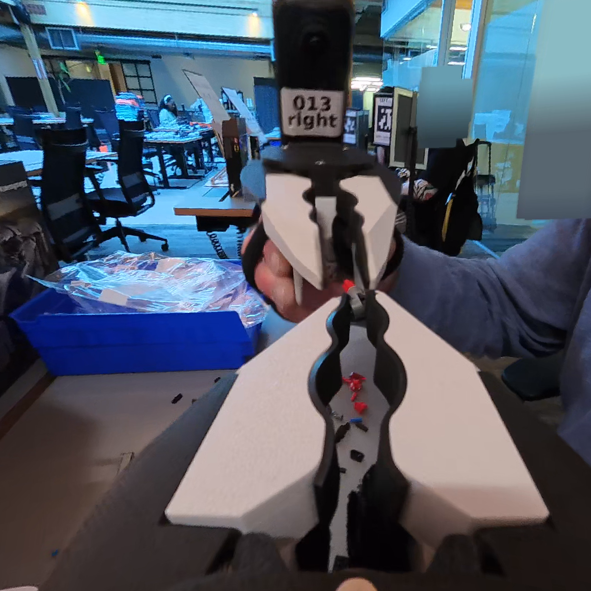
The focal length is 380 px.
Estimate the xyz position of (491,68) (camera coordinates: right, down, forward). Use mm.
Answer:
(1905, -2160, 3678)

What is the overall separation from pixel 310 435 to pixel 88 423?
50.8cm

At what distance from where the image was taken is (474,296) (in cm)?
41.7

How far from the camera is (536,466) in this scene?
6.2 cm

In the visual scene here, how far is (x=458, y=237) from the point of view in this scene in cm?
225.4

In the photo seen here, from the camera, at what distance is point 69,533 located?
36.1cm

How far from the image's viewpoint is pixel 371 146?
2773 mm

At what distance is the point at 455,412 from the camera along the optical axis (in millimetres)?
76

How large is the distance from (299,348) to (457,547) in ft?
0.203

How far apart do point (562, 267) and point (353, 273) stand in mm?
326

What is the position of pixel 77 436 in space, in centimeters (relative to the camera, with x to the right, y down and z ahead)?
(-24.7, 16.8, 48.0)

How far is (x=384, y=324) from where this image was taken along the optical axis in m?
0.112

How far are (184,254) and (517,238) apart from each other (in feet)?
10.534

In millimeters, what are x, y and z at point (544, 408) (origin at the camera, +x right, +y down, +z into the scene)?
(814, 367, 1106)

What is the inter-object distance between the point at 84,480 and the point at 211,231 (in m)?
1.594

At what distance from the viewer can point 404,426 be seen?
0.244ft

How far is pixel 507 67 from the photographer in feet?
11.506
